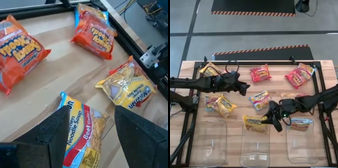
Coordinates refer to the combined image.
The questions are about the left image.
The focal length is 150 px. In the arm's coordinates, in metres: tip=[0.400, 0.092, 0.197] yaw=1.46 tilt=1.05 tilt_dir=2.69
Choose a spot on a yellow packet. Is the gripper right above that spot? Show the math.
Yellow packet: pixel (129, 86)
Where the gripper would land: (25, 155)
Gap right in the image: about 0.222 m
Gap up in the image: about 0.179 m
Image right, in the arm's axes = (cos(yaw), sin(yaw)) = (cos(1.46), sin(1.46)) = (0.111, 0.994)
Image up, in the arm's axes = (-sin(yaw), cos(yaw)) = (-0.994, 0.111)
Move = gap right * image right + gap up * image up = 0.222 * (0.111, 0.994) + 0.179 * (-0.994, 0.111) = (-0.153, 0.241) m
Target = tip + move = (0.400, 0.092) + (-0.153, 0.241) = (0.247, 0.333) m
Distance to move = sqrt((-0.153)^2 + 0.241^2) = 0.285 m
Lined up (within 0.02 m)? 0.285 >= 0.02, so no
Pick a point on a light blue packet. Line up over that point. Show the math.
Light blue packet: pixel (80, 122)
Where the gripper would land: (25, 155)
Gap right in the image: about 0.082 m
Gap up in the image: about 0.059 m
Image right, in the arm's axes = (cos(yaw), sin(yaw)) = (cos(1.46), sin(1.46)) = (0.111, 0.994)
Image up, in the arm's axes = (-sin(yaw), cos(yaw)) = (-0.994, 0.111)
Move = gap right * image right + gap up * image up = 0.082 * (0.111, 0.994) + 0.059 * (-0.994, 0.111) = (-0.050, 0.088) m
Target = tip + move = (0.400, 0.092) + (-0.050, 0.088) = (0.350, 0.180) m
Distance to move = sqrt((-0.050)^2 + 0.088^2) = 0.101 m
Already lined up (within 0.02 m)? 0.101 >= 0.02, so no
